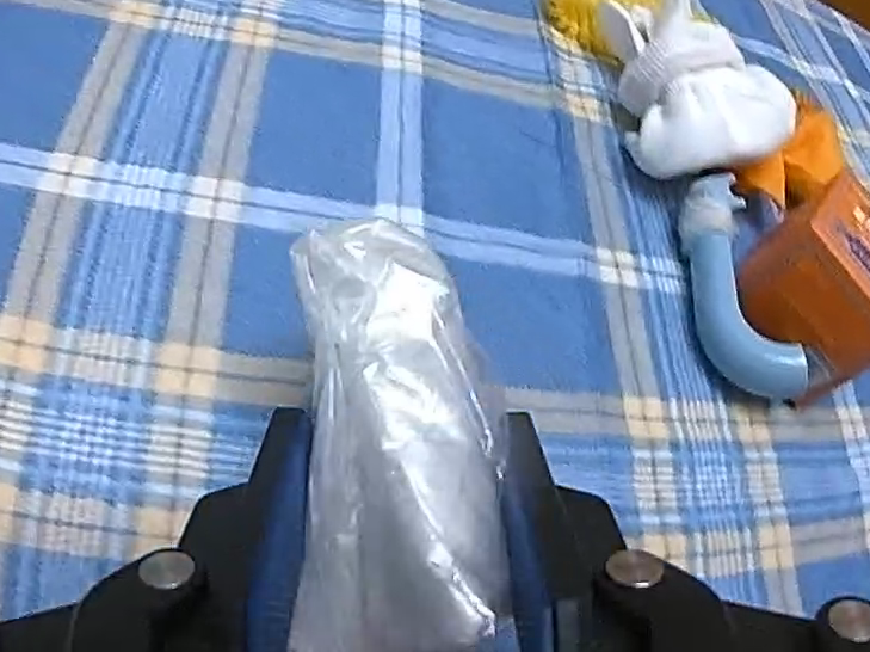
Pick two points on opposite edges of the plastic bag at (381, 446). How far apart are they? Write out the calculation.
Real span: about 2.7 cm
Opposite edges: (313, 446), (497, 448)
Span in the image = sqrt((497 - 313)^2 + (448 - 446)^2) = 184 px
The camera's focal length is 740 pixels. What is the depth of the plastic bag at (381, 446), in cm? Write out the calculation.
Distance = focal length * real span / span in the image = 740 * 2.7 / 184 = 10.9 cm
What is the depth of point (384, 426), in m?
0.102
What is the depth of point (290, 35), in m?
0.223
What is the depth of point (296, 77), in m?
0.212
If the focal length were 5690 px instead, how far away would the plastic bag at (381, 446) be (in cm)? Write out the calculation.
Distance = focal length * real span / span in the image = 5690 * 2.7 / 184 = 83.5 cm
